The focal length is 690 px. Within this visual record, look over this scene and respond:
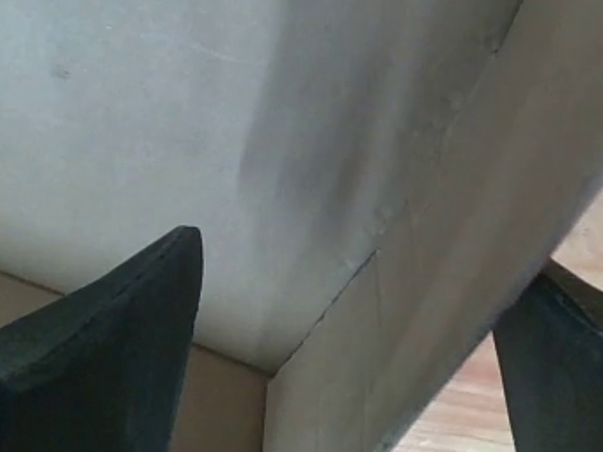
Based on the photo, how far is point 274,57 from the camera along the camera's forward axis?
154mm

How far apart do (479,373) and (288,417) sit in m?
0.059

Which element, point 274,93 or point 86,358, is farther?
point 274,93

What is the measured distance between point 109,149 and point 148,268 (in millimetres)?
61

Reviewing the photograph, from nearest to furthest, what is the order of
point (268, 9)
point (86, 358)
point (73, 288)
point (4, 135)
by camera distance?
point (86, 358) → point (268, 9) → point (4, 135) → point (73, 288)

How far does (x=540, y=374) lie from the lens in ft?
0.362

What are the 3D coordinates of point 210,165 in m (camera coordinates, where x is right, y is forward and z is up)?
(-0.023, 0.173, 0.015)

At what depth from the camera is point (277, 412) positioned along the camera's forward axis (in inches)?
7.91

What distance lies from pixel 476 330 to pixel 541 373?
1.4 cm

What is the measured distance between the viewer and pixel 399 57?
15.1 cm

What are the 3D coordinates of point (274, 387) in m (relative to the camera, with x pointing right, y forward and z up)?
(-0.008, 0.210, -0.047)

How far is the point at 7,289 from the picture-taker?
0.655 feet

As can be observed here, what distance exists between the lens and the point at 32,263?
19.8cm

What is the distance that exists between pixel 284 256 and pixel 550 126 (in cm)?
9.0

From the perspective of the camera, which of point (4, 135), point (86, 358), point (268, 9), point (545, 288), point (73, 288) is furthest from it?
point (73, 288)

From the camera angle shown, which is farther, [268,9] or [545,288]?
[268,9]

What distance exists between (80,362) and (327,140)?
9.1 cm

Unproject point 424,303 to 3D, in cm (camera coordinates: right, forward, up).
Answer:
(2.5, 14.1, -1.6)

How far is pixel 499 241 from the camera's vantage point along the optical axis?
0.120 m

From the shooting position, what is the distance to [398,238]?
16.7cm

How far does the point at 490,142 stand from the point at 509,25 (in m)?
0.029

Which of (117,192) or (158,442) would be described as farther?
(117,192)

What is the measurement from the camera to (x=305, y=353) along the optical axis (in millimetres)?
199
